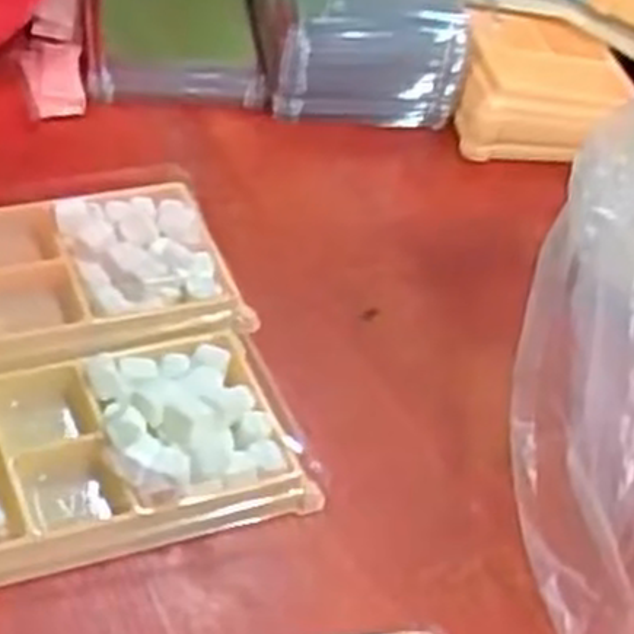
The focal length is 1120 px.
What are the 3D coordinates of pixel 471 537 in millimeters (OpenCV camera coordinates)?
(50, 72, 369)

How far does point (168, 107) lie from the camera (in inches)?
19.43

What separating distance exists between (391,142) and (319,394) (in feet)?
0.507

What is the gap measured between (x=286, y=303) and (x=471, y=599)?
0.438ft

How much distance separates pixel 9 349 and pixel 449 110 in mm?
230

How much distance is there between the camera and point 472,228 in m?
0.487

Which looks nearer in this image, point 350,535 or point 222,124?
point 350,535

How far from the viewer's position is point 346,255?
0.453 m

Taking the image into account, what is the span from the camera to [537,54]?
51.3 centimetres

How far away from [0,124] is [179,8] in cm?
11.6

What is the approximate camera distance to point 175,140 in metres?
0.484

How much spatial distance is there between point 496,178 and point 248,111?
4.35 inches

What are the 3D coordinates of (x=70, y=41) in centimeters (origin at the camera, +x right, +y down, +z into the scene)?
(-11.1, -12.3, 50.5)

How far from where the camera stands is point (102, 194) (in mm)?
431

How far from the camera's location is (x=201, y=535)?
34.9cm

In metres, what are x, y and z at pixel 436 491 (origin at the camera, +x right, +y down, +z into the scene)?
(0.039, 0.059, 0.381)

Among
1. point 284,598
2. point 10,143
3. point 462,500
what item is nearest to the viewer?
point 284,598

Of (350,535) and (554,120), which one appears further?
(554,120)

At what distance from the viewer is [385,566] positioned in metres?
0.357

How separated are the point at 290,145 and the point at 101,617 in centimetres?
24.2

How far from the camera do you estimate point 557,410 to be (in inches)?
14.28

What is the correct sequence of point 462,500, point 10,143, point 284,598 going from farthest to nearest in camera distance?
point 10,143 > point 462,500 > point 284,598
